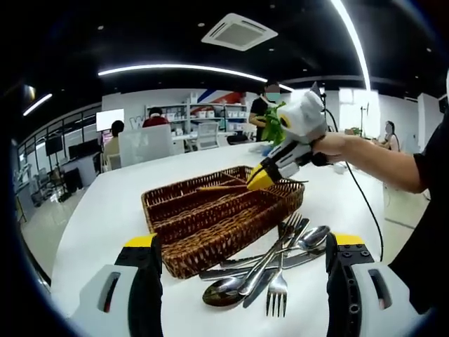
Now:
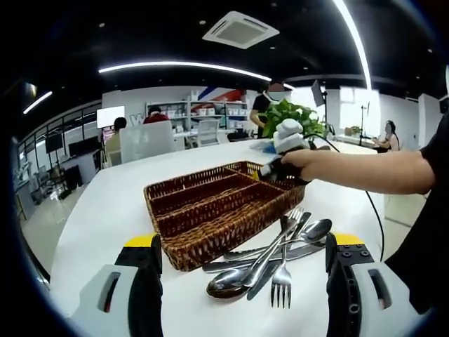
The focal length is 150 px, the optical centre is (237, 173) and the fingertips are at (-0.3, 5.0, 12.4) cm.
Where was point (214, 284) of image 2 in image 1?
[210, 292]
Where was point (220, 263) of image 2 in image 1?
[217, 271]
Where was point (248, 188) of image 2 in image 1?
[245, 195]
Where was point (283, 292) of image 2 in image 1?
[278, 300]
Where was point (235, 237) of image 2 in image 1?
[231, 245]
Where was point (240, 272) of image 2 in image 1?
[237, 280]
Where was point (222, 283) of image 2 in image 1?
[218, 292]
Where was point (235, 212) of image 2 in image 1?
[232, 219]
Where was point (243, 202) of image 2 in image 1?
[240, 208]
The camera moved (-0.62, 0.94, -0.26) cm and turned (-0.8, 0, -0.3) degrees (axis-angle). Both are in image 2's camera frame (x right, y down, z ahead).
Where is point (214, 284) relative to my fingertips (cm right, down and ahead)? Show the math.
In image 1: (210, 292)
Lens distortion: too large to triangulate
Estimated depth: about 13.8 cm
Right of the camera: about -2.6 cm
Down from the camera: about 13.0 cm
From the fingertips = (right, down, depth) - fingertips = (-2.6, 13.0, 13.8) - (-0.3, 5.0, 12.4) = (-2.3, 8.0, 1.4) cm
Between the fingers? no
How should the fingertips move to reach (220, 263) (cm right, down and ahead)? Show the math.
In image 1: (217, 271)
Lens distortion: too large to triangulate
Estimated depth: about 19.0 cm
Right of the camera: about -2.5 cm
Down from the camera: about 13.3 cm
From the fingertips = (right, down, depth) - fingertips = (-2.5, 13.3, 19.0) - (-0.3, 5.0, 12.4) = (-2.2, 8.3, 6.6) cm
Between the fingers? no
